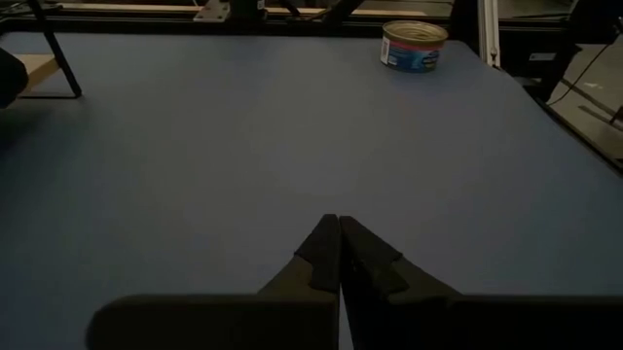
Q1. How wide must the gripper open to fit around the gold-lidded tin at pixel x=414, y=39 (meters)?
A1. ~0.072 m

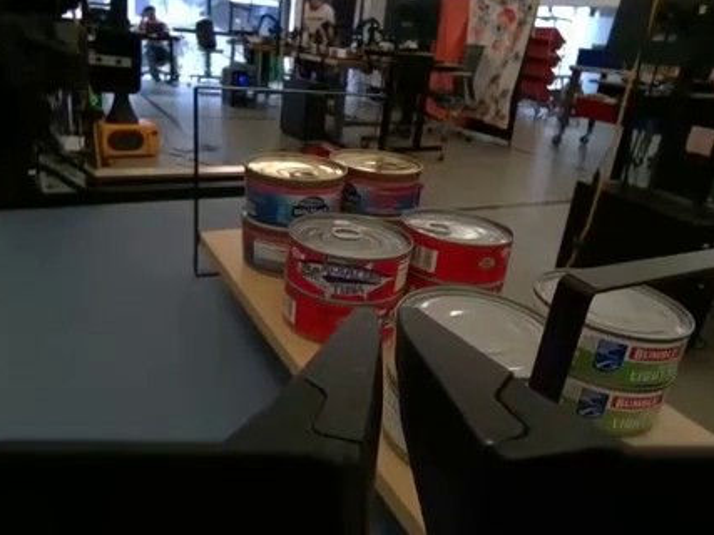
Q2. How wide must the gripper open to fit around the red-sided tin at pixel x=350, y=251 (meters)?
A2. ~0.076 m

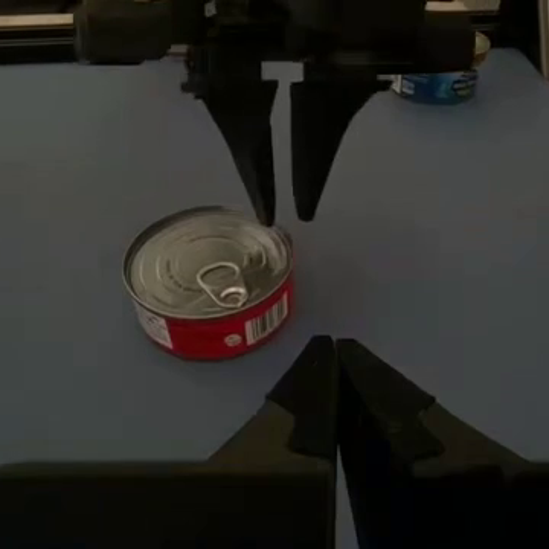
Q3. How wide must the gripper open to fit around the silver-lidded red tin at pixel x=206, y=261 (meters)?
A3. ~0.079 m

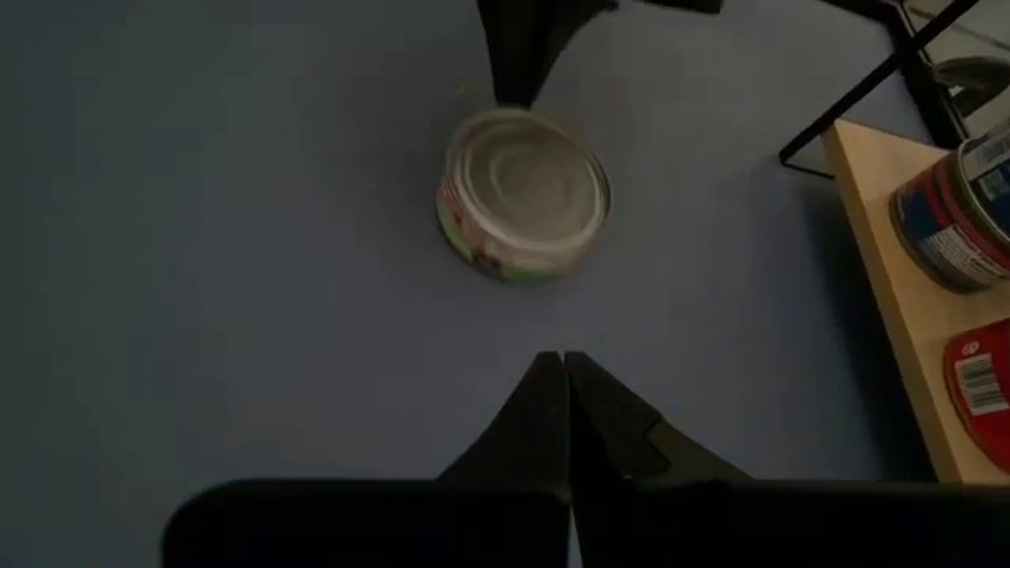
Q4. How wide must the gripper open to fit around the silver-lidded tin at pixel x=524, y=194 (meters)?
A4. ~0.080 m

